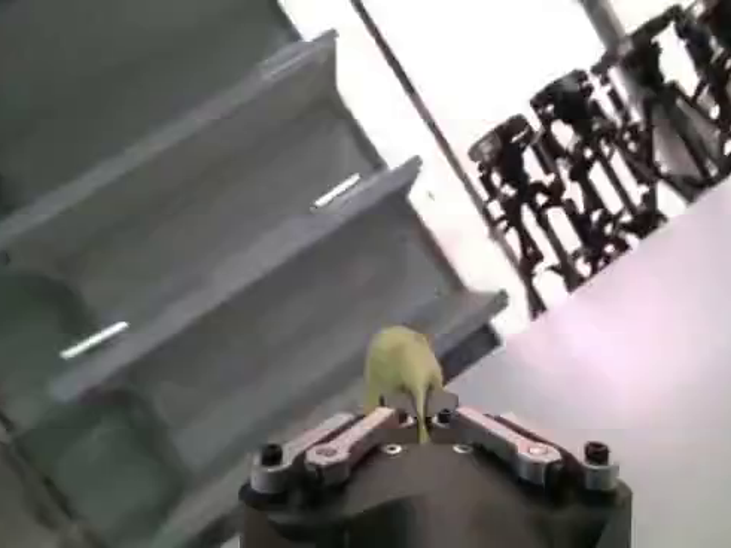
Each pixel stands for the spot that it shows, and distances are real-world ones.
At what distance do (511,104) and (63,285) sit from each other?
1536mm

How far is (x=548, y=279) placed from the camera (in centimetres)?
138.3

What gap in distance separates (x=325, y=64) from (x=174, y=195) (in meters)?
0.558

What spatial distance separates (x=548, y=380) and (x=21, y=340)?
3.519ft

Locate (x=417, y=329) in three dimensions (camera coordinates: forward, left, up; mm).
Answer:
(1263, -136, -144)

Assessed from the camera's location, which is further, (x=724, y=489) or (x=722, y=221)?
(x=722, y=221)

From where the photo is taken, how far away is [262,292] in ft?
4.564

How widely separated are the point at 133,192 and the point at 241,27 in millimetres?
632

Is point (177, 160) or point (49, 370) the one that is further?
point (177, 160)

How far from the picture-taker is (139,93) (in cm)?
143.9

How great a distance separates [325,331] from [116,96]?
2.935ft

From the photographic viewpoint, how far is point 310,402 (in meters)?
1.248

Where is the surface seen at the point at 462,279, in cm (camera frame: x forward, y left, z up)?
(143.6, -28.6, -1.6)

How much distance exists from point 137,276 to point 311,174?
1.849ft

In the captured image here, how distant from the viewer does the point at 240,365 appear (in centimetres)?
137.3

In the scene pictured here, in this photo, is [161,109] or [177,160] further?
[161,109]

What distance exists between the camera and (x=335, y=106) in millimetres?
1480

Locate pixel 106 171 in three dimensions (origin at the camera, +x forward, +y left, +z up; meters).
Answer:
(1.061, 0.545, 0.214)

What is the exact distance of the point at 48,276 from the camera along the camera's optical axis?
1.308 meters

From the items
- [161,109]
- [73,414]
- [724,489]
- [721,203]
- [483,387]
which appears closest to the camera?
[724,489]

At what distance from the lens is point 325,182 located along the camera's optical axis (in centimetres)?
146.6

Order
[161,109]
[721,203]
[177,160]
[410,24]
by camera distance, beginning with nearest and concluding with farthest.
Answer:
1. [721,203]
2. [177,160]
3. [161,109]
4. [410,24]

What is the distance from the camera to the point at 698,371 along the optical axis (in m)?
0.319
